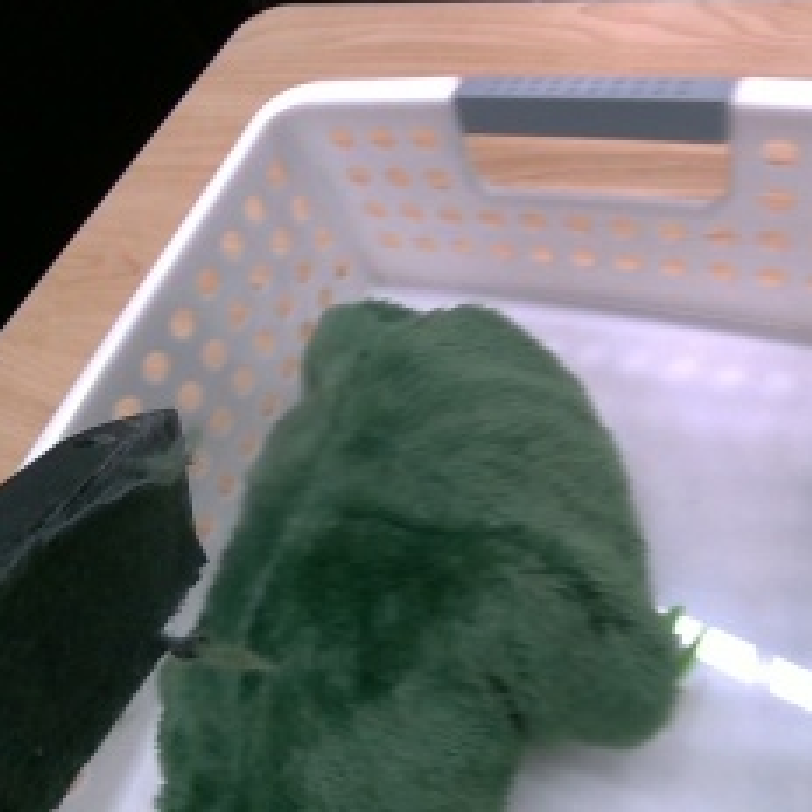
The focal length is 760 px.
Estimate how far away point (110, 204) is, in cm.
37.7
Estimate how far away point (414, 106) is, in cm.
22.5
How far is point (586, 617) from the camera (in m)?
0.158
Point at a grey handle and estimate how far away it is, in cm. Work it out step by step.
Location: (572, 106)
Endpoints: (460, 110), (726, 110)
Size in the image = 726 - 460 = 266 px
Real size: about 7.5 cm
Depth = focal length * real size / size in the image = 760 * 7.5 / 266 = 21.4 cm
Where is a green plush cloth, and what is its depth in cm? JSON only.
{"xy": [435, 631], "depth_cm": 15.2}
